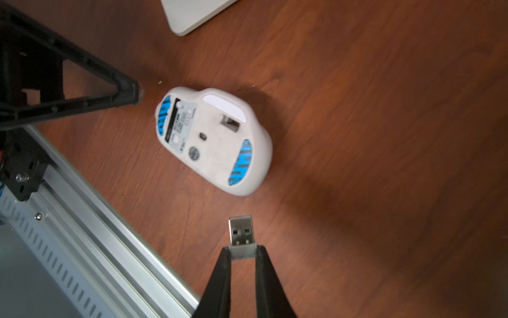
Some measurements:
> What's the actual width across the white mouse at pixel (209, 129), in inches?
2.5 inches
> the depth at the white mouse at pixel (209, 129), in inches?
5.5 inches
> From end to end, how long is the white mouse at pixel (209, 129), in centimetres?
10.6 centimetres
